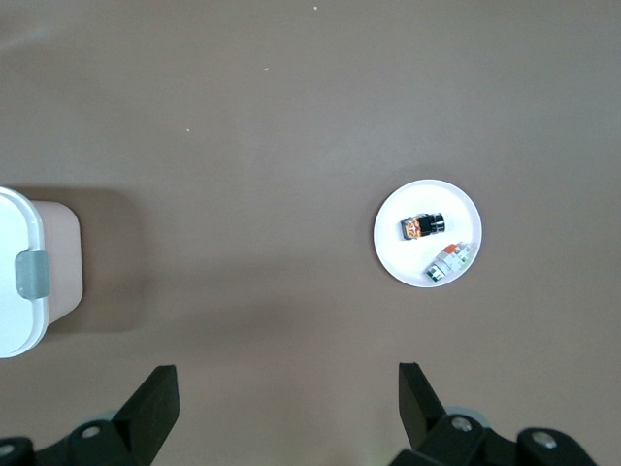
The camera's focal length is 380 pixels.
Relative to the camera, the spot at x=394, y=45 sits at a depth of 0.62 metres.
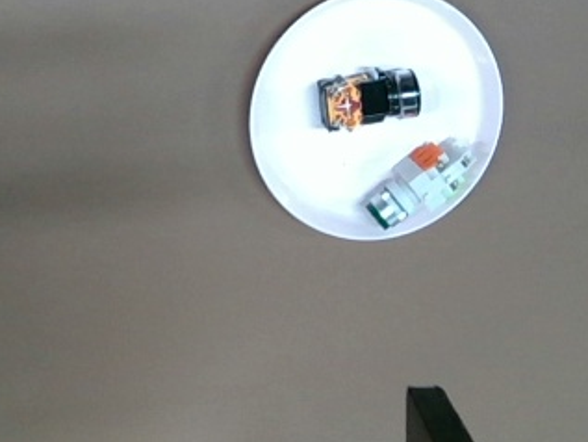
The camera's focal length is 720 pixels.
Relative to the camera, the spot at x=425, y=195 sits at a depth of 0.52 metres.
